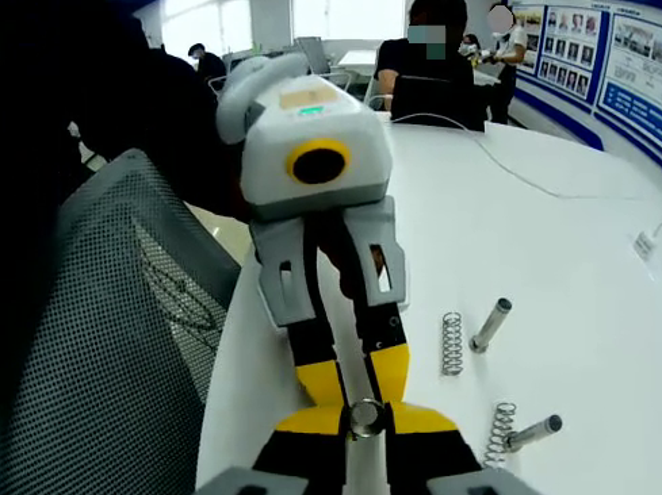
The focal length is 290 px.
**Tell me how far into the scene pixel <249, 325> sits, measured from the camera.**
23.6 cm

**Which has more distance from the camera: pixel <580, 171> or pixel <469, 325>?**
Pixel <580, 171>

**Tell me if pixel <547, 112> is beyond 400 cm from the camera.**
No

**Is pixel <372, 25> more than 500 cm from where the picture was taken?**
No

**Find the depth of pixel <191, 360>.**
22.3 cm

